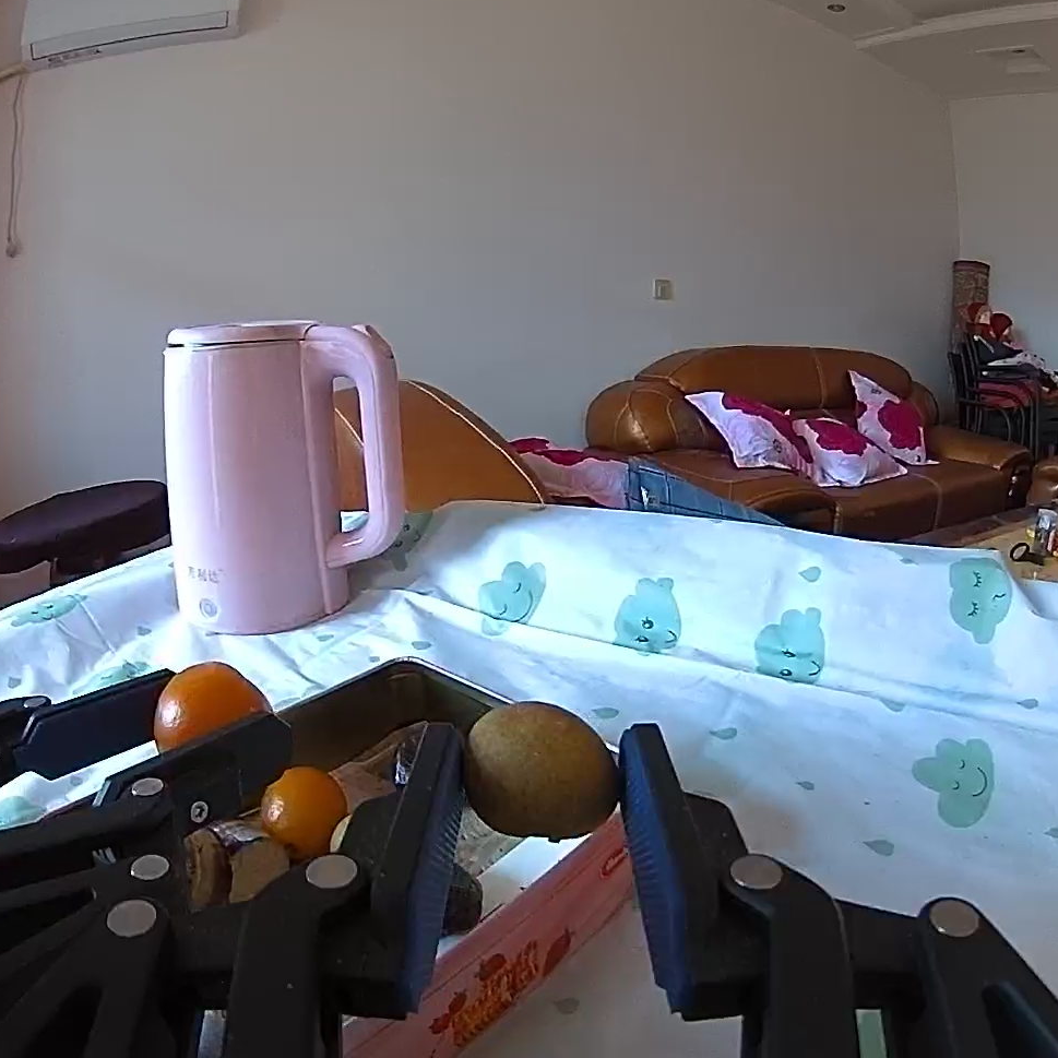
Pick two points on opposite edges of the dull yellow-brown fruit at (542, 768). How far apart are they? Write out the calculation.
Real size: about 2.4 cm
Edge pixels: (537, 835), (547, 704)
Size in pixels = sqrt((547 - 537)^2 + (835 - 704)^2) = 131 px
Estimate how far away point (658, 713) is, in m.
0.344
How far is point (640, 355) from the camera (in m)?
2.673
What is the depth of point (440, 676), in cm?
30.8
